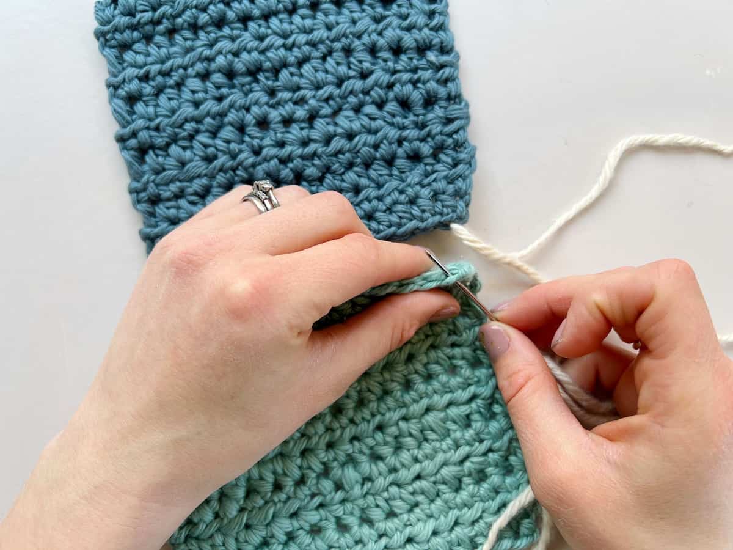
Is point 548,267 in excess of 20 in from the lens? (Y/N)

N

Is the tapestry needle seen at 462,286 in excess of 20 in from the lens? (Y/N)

N

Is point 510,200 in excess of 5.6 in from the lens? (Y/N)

Y

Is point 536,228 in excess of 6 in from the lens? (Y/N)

Y

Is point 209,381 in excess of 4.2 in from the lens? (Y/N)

Y

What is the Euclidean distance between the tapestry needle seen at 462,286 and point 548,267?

roughly 5.5 cm

